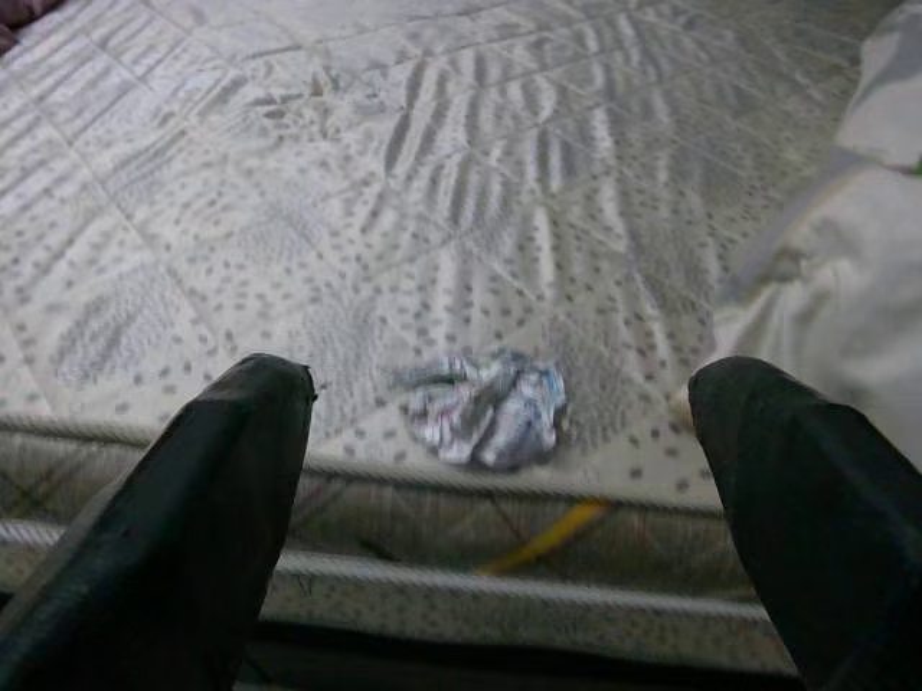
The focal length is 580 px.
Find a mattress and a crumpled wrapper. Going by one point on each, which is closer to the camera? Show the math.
Mattress: at (476, 189), depth ≈ 51.0 cm
Crumpled wrapper: at (481, 412), depth ≈ 32.9 cm
Compare the depths: 32.9 < 51.0
Closer: crumpled wrapper
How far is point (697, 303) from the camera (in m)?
0.433
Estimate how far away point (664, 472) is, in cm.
33.7
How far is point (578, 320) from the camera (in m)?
0.412
